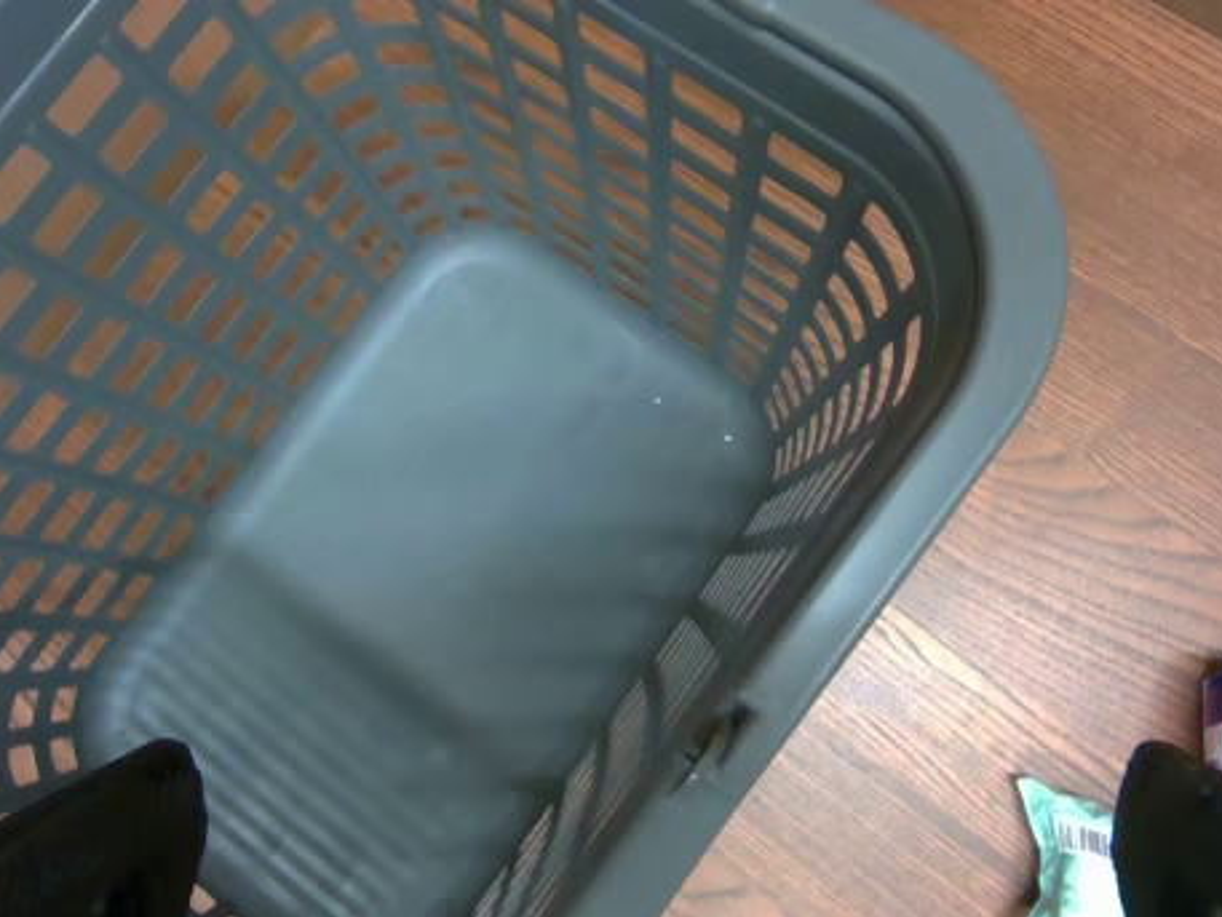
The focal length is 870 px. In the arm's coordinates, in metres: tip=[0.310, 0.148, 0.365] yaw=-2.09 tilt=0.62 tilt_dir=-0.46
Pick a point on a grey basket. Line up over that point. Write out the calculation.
Grey basket: at (415, 356)
Spot straight below the gripper: (671, 661)
Offset right in the picture ≈ -0.139 m
Offset up in the picture ≈ 0.162 m
Picture right, in the arm's axes = (cos(yaw), sin(yaw)) = (cos(-2.09), sin(-2.09)) = (-0.496, -0.868)
Picture up, in the arm's axes = (-sin(yaw), cos(yaw)) = (0.868, -0.496)
Move = offset right × picture right + offset up × picture up = -0.139 × (-0.496, -0.868) + 0.162 × (0.868, -0.496) = (0.210, 0.040) m
Target = tip + move = (0.310, 0.148) + (0.210, 0.040) = (0.520, 0.188) m
Distance to move = √(0.210² + 0.040²) = 0.214 m
Lined up to begin with (within 0.02 m)? 0.214 ≥ 0.02, so no
